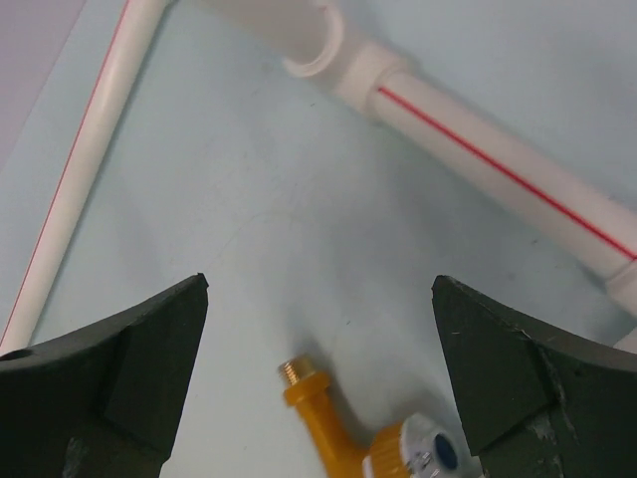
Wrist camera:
<question>At what distance from the camera does pixel 126,276 appear (cm)? Leave out the unit.</question>
<answer>33.3</answer>
<question>Tell me which of pixel 584,222 and pixel 312,358 is more distant from the lens.</question>
<answer>pixel 312,358</answer>
<question>What depth would a depth sensor at the camera report for pixel 418,243 (cm)? Leave out the unit.</question>
<answer>20.0</answer>
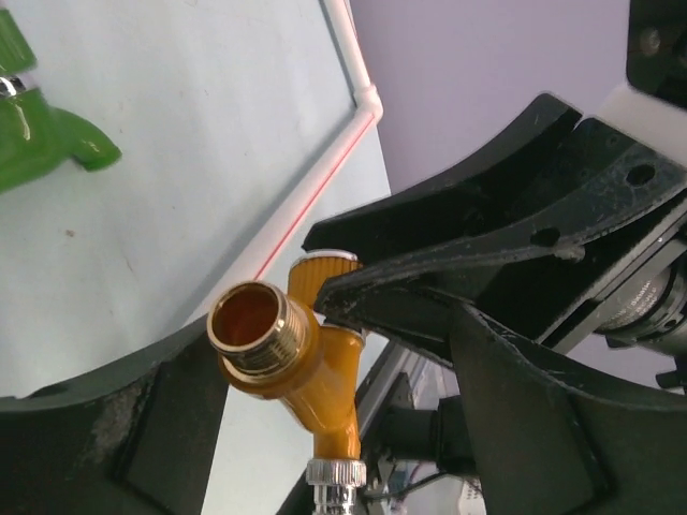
<question>At what distance from the camera does pixel 284,185 appear (cm)? Leave out the unit.</question>
<answer>39.8</answer>
<question>Tell me which of pixel 302,284 and pixel 585,294 is more distant from the lens.</question>
<answer>pixel 302,284</answer>
<question>What depth would a depth sensor at the camera report for pixel 483,188 (cm)? Leave out the unit.</question>
<answer>17.8</answer>
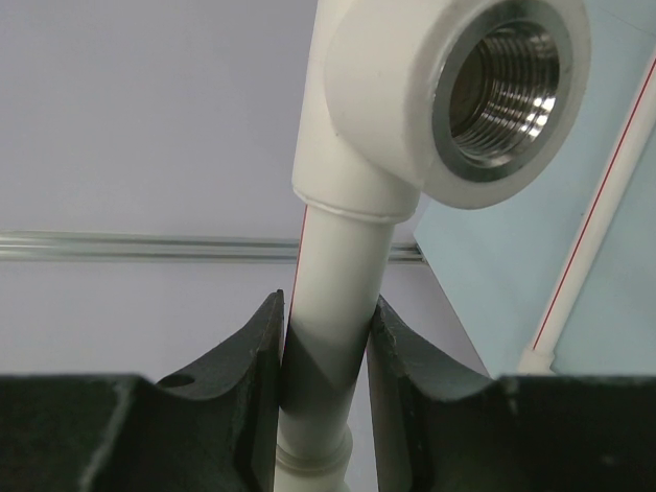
<question>At what distance from the camera does pixel 390,364 appear (cm)? Leave out the unit.</question>
<answer>8.4</answer>
<question>Tell me which of pixel 528,288 and pixel 458,307 is more distant from the lens.</question>
<answer>pixel 458,307</answer>
<question>What depth would a depth sensor at the camera report for pixel 181,63 (cm)? Leave out the unit.</question>
<answer>48.0</answer>
